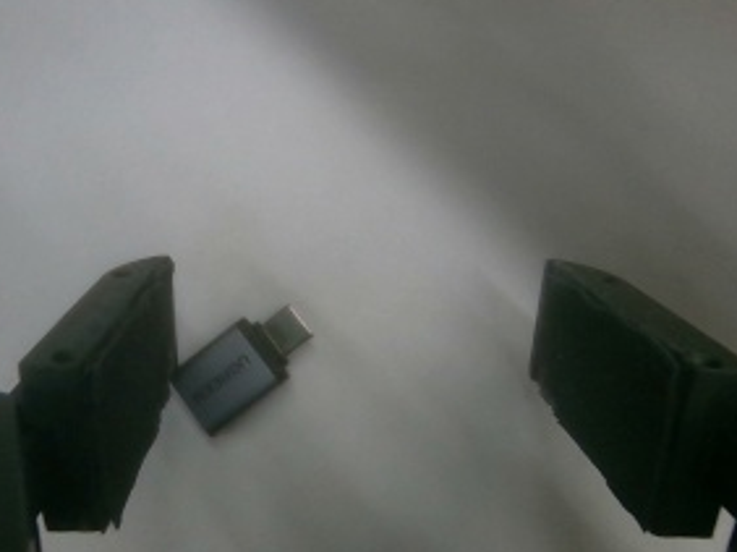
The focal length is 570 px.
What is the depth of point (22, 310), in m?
0.117
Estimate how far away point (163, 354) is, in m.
0.094
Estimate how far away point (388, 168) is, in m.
0.122
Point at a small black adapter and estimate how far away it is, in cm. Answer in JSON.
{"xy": [236, 370], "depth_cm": 10.6}
